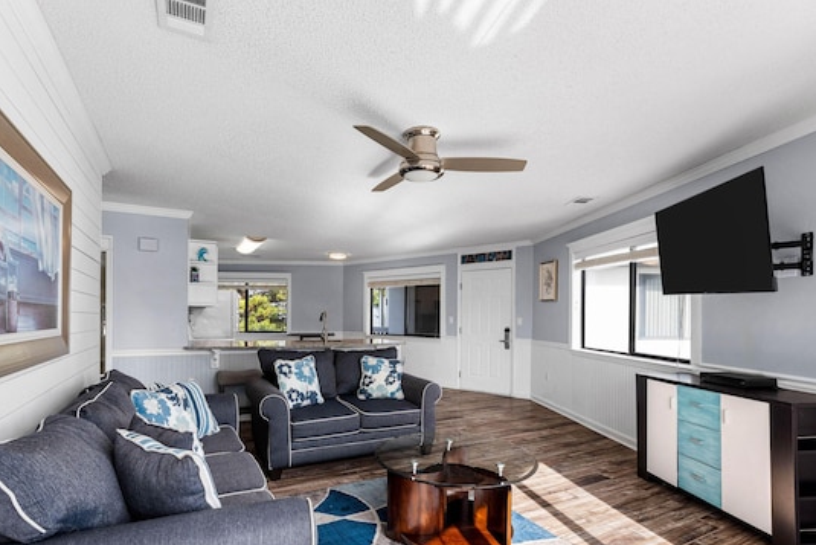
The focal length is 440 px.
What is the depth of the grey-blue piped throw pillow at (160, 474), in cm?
138.2
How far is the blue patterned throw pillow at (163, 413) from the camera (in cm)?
250.4
